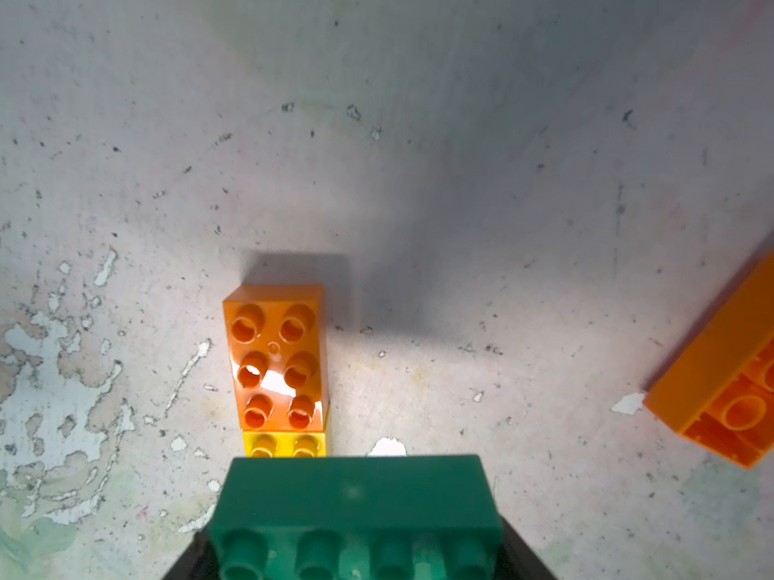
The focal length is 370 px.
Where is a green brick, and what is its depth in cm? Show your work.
Position in the image: (336, 536)
Edge pixels: (213, 545), (499, 541)
Span in the image = √((499 − 213)² + (545 − 541)²) = 286 px
Actual span ≈ 6.0 cm
Distance = focal length × actual span / span in the image = 370 × 6.0 / 286 = 7.8 cm
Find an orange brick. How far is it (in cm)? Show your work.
Position in the image: (274, 327)
Edge pixels: (231, 361), (325, 357)
Span in the image = √((325 − 231)² + (361 − 357)²) = 94 px
Actual span ≈ 3.3 cm
Distance = focal length × actual span / span in the image = 370 × 3.3 / 94 = 13.0 cm
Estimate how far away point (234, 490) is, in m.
0.08
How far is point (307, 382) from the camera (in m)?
0.13
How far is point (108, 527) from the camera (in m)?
0.19
